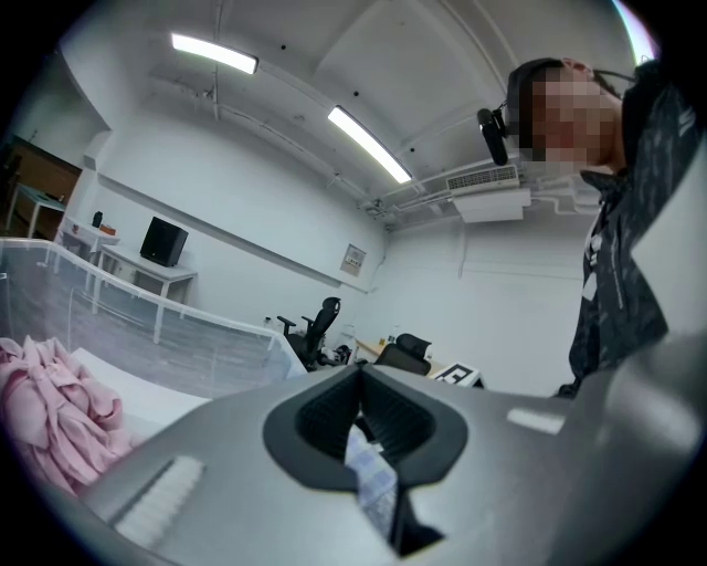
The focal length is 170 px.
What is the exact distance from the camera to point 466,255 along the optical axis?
7.364 ft

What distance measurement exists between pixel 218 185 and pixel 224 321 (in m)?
2.744

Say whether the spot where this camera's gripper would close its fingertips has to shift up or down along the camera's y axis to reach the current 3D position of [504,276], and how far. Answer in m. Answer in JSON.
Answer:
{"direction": "up", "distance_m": 0.118}

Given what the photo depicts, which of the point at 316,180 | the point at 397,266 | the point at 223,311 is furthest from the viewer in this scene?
the point at 397,266

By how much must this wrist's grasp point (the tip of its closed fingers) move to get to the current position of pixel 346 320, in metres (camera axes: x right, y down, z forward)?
(-0.244, 0.730, 3.249)

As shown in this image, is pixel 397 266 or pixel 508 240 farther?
pixel 397 266

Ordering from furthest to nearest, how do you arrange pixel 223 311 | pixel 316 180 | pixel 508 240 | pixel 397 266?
pixel 397 266, pixel 316 180, pixel 223 311, pixel 508 240

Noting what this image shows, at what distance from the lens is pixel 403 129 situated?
5.468 feet

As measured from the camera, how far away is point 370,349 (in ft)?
5.729

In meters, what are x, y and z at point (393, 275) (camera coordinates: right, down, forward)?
(0.697, -0.118, 3.182)

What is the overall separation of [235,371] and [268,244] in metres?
2.467

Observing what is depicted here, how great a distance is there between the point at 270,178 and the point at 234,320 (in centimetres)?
229.0

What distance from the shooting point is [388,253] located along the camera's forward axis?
3.530 m

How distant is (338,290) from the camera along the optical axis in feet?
10.465

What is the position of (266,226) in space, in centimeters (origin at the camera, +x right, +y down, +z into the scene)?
(-139.5, -85.8, 230.1)

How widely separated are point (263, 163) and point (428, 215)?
3.004 meters

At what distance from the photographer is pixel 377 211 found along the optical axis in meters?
3.154

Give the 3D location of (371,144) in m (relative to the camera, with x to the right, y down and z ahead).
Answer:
(0.148, -1.477, 1.485)

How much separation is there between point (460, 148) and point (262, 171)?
2855 millimetres

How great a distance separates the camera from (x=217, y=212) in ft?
6.127

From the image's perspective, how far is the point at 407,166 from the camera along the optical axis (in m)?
2.142

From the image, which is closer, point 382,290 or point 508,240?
point 508,240

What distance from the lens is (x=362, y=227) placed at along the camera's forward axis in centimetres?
328.8

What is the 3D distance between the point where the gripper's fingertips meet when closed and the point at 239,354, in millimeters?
342

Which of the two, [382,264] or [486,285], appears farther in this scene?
[382,264]

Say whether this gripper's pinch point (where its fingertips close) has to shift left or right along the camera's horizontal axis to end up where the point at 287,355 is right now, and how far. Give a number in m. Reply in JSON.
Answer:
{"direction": "left", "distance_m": 0.139}

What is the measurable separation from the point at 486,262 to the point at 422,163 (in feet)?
5.630
